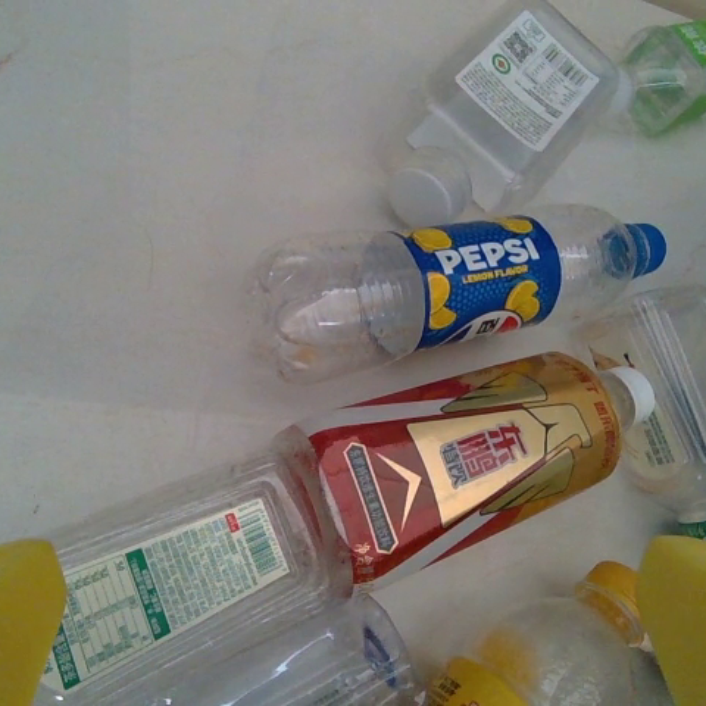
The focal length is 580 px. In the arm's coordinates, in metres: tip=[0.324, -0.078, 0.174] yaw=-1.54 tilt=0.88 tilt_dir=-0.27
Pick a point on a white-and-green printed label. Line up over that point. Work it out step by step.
White-and-green printed label: pixel (187, 567)
Spot straight below the gripper: (241, 576)
Gap right in the image ~ -0.017 m
Gap up in the image ~ 0.003 m
Image right, in the arm's axes = (cos(yaw), sin(yaw)) = (cos(-1.54), sin(-1.54)) = (0.031, -1.000)
Image up, in the arm's axes = (-sin(yaw), cos(yaw)) = (1.000, 0.031)
Move = gap right * image right + gap up * image up = -0.017 * (0.031, -1.000) + 0.003 * (1.000, 0.031) = (0.002, 0.017) m
Target = tip + move = (0.324, -0.078) + (0.002, 0.017) = (0.326, -0.061) m
Length of the move = sqrt(0.002**2 + 0.017**2) = 0.017 m
Lined up already (within 0.02 m)? 0.017 < 0.02, so yes
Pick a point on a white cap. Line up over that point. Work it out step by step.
White cap: pixel (634, 393)
Spot straight below the gripper: (241, 576)
Gap right in the image ~ 0.186 m
Gap up in the image ~ 0.081 m
Image right, in the arm's axes = (cos(yaw), sin(yaw)) = (cos(-1.54), sin(-1.54)) = (0.031, -1.000)
Image up, in the arm's axes = (-sin(yaw), cos(yaw)) = (1.000, 0.031)
Move = gap right * image right + gap up * image up = 0.186 * (0.031, -1.000) + 0.081 * (1.000, 0.031) = (0.087, -0.183) m
Target = tip + move = (0.324, -0.078) + (0.087, -0.183) = (0.411, -0.261) m
Length of the move = sqrt(0.087**2 + (-0.183)**2) = 0.203 m
Lined up already (within 0.02 m)? 0.203 >= 0.02, so no
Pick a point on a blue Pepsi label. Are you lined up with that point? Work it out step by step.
Blue Pepsi label: pixel (472, 280)
Spot straight below the gripper: (241, 576)
Gap right in the image ~ 0.093 m
Gap up in the image ~ 0.120 m
Image right, in the arm's axes = (cos(yaw), sin(yaw)) = (cos(-1.54), sin(-1.54)) = (0.031, -1.000)
Image up, in the arm's axes = (-sin(yaw), cos(yaw)) = (1.000, 0.031)
Move = gap right * image right + gap up * image up = 0.093 * (0.031, -1.000) + 0.120 * (1.000, 0.031) = (0.123, -0.089) m
Target = tip + move = (0.324, -0.078) + (0.123, -0.089) = (0.447, -0.167) m
Length of the move = sqrt(0.123**2 + (-0.089)**2) = 0.152 m
Lined up (within 0.02 m)? 0.152 >= 0.02, so no
